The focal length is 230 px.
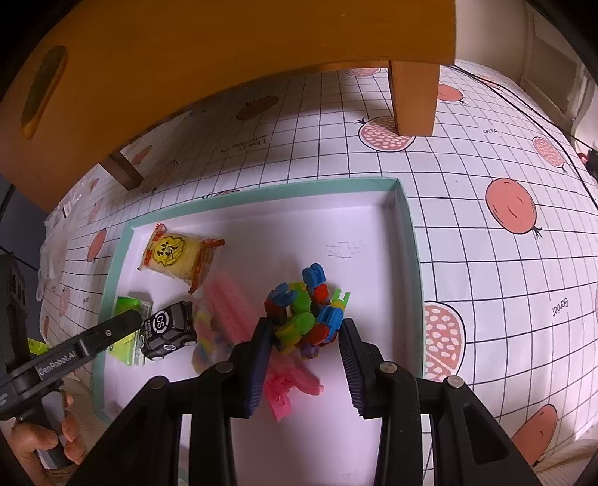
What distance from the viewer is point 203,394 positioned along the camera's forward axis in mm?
62

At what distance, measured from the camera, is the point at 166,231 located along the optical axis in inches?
7.62

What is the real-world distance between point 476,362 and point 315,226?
6.24 inches

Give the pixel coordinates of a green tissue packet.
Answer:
[125, 305]

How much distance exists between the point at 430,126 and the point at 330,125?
0.116 metres

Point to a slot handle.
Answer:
[41,90]

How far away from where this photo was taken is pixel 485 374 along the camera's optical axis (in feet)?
0.346

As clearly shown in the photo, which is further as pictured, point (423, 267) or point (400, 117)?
point (400, 117)

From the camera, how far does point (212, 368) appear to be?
7.7cm

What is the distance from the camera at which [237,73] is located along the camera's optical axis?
6.1 centimetres

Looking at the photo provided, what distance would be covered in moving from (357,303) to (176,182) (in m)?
0.275

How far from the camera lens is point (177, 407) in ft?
0.202

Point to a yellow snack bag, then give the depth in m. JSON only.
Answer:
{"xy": [179, 254], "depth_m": 0.169}

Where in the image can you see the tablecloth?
[505, 280]

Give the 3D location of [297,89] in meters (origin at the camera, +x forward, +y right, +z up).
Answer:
(0.298, -0.008, 0.284)

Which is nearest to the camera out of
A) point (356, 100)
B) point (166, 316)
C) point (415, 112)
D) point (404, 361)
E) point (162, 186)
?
point (404, 361)

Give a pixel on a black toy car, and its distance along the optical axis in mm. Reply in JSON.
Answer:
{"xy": [168, 329], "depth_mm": 144}

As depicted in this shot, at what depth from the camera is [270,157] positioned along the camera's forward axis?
0.233 m

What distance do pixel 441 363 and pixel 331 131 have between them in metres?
0.248

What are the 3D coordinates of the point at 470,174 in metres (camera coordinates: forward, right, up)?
(0.165, 0.161, 0.085)

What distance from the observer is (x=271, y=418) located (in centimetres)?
13.0

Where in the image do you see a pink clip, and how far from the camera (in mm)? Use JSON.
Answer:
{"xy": [232, 310], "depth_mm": 140}

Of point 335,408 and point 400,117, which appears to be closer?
point 335,408
